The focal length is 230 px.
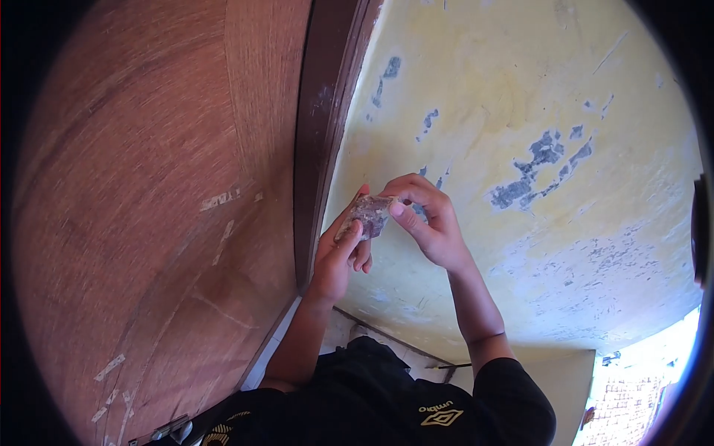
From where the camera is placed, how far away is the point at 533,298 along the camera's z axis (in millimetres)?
469

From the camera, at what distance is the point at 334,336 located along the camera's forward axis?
1377 mm

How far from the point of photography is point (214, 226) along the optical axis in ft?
0.933

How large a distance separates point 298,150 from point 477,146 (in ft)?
0.988

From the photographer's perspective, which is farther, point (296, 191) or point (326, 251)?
point (296, 191)

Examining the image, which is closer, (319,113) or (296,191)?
(319,113)

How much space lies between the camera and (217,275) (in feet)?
1.157

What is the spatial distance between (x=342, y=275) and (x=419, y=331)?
3.049 ft

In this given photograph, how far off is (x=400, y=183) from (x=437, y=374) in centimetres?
158.6

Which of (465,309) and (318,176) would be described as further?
(318,176)

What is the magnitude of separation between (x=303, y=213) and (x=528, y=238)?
0.513m

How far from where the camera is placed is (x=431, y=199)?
0.264m

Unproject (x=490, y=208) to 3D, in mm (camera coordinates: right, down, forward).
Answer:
(231, -41, 361)

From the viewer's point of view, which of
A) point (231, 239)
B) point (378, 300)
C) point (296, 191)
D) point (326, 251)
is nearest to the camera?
point (326, 251)

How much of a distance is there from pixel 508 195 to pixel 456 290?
182 millimetres

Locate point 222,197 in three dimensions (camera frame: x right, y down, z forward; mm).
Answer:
(-190, -47, 272)

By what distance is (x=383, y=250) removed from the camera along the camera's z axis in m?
0.637

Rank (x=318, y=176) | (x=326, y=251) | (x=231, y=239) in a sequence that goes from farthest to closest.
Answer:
(x=318, y=176) > (x=231, y=239) > (x=326, y=251)

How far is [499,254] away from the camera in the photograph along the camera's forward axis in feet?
1.399

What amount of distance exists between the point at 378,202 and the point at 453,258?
12.0cm

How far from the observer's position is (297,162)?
0.415 meters

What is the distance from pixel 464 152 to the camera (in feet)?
1.022

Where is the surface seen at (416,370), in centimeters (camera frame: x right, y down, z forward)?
(38.2, 95.4, 132.7)
